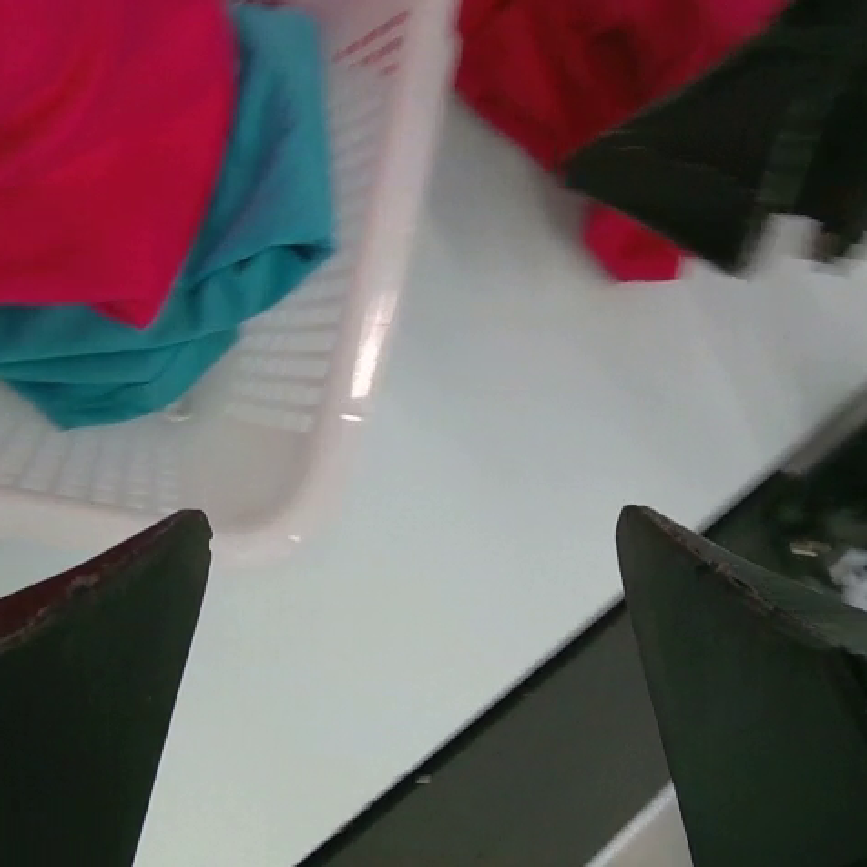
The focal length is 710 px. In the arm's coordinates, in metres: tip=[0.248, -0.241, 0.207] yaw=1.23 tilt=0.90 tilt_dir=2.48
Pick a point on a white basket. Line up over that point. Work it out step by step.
White basket: at (394, 234)
Spot straight below the gripper: (299, 477)
Offset right in the image ~ 0.037 m
Offset up in the image ~ 0.088 m
Image right, in the arm's axes = (cos(yaw), sin(yaw)) = (cos(1.23), sin(1.23)) = (0.334, 0.942)
Image up, in the arm's axes = (-sin(yaw), cos(yaw)) = (-0.942, 0.334)
Move = offset right * image right + offset up * image up = 0.037 * (0.334, 0.942) + 0.088 * (-0.942, 0.334) = (-0.071, 0.064) m
New position = tip + move = (0.248, -0.241) + (-0.071, 0.064) = (0.177, -0.177) m
Length of the move = sqrt((-0.071)**2 + 0.064**2) = 0.096 m
Lined up before the move (within 0.02 m)? 0.096 >= 0.02, so no
